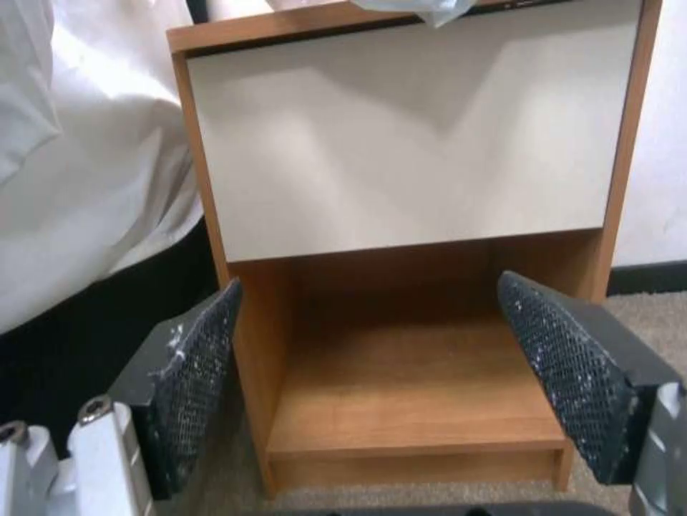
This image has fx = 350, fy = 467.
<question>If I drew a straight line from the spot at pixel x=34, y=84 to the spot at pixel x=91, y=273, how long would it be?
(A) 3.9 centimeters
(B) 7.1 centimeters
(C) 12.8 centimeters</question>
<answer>C</answer>
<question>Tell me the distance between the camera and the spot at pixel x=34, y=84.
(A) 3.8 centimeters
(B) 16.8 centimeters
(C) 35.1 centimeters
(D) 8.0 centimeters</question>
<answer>B</answer>
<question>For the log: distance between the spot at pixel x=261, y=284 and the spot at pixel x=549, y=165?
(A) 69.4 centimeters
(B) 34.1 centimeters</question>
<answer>B</answer>
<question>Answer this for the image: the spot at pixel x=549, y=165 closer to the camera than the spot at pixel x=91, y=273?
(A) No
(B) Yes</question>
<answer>A</answer>
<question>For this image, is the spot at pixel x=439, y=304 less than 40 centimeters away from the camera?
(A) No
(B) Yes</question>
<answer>A</answer>
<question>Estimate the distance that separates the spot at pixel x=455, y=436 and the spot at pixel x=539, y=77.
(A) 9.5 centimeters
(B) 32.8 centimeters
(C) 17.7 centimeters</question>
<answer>B</answer>
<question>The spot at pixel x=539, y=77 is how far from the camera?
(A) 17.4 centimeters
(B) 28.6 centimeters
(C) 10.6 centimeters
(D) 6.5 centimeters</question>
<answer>B</answer>
